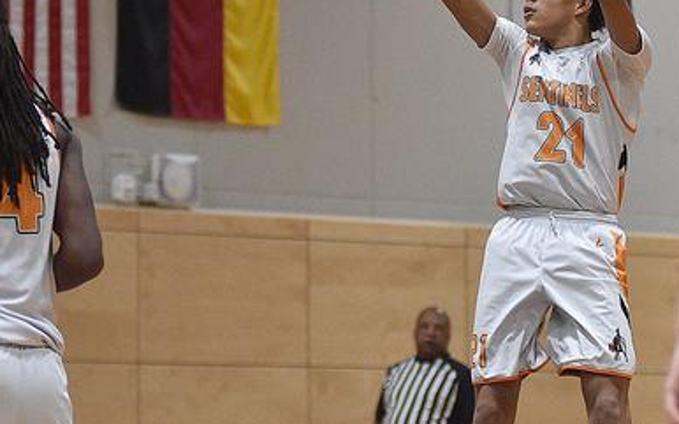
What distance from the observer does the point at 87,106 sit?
46.1 ft

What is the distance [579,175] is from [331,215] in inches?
278

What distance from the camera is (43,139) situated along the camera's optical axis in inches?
221

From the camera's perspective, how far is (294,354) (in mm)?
14510

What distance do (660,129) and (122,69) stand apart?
13.9 ft

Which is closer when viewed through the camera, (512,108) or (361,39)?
(512,108)

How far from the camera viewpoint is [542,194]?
7.78 meters

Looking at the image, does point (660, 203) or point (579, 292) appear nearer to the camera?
point (579, 292)

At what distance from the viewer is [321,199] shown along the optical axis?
1481 centimetres

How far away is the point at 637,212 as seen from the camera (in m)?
15.8

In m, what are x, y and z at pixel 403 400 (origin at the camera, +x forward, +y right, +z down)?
(12.54, 0.38, 1.11)

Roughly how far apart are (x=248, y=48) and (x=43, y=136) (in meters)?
9.05

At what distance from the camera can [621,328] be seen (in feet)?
25.3

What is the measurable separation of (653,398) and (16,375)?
35.1ft

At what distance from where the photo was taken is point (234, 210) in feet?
47.5

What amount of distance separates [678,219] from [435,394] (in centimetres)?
429

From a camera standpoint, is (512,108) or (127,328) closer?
(512,108)

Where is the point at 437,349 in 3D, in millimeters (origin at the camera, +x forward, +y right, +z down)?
(12684, 584, 822)

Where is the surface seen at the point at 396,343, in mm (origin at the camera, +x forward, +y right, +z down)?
(14811, 399, 921)

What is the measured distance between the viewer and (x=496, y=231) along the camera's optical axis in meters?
7.86

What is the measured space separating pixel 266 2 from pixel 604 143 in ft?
23.5
